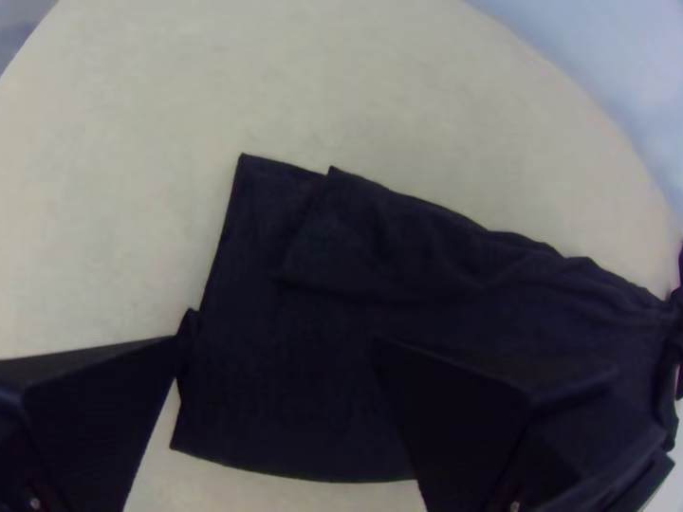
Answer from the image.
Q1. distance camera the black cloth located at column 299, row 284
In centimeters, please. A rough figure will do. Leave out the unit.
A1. 14

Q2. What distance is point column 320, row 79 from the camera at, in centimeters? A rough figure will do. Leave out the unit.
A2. 18

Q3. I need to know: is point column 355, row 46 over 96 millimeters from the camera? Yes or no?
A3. yes

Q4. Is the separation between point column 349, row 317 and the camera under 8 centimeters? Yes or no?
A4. no

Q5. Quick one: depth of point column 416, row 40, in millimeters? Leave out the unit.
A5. 214

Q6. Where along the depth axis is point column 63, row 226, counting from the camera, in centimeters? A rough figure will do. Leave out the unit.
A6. 13

